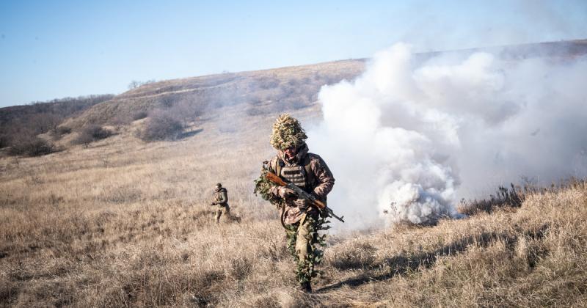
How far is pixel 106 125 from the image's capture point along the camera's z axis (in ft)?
118

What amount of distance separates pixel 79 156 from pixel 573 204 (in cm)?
2693

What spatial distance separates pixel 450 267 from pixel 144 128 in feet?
99.2

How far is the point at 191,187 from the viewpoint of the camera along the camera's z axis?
1356 cm

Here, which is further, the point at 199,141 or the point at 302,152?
the point at 199,141

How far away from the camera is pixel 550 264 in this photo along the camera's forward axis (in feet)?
12.6

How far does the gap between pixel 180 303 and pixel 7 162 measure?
26941 millimetres

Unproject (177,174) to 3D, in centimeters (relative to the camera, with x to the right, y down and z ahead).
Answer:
(-551, 96, 1619)

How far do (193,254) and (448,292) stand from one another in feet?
13.5

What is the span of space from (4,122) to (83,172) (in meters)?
39.0

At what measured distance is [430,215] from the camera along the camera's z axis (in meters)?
8.01

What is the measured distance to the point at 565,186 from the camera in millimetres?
7445

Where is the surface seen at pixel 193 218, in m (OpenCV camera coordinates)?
(-2.86, 1.83, 9.76)

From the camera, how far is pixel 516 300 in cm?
326

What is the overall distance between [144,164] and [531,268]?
18.9 m

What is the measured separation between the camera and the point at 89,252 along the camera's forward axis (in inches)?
277

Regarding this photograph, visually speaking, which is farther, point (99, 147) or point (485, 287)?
point (99, 147)

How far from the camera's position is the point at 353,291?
405 cm

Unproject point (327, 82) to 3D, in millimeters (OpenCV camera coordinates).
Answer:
(4865, -10202, 48750)

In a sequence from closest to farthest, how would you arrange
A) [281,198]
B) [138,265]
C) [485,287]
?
[485,287]
[281,198]
[138,265]

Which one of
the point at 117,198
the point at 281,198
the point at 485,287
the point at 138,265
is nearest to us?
the point at 485,287

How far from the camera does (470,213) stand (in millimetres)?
8031

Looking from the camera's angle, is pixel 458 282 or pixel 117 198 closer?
pixel 458 282
